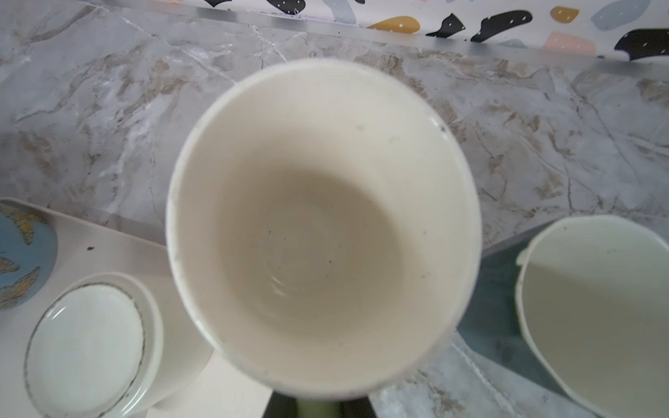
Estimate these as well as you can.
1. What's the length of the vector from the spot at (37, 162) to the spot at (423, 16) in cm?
About 44.2 centimetres
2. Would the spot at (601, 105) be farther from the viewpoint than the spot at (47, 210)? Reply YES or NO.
YES
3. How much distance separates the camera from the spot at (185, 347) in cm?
About 17.1 centimetres
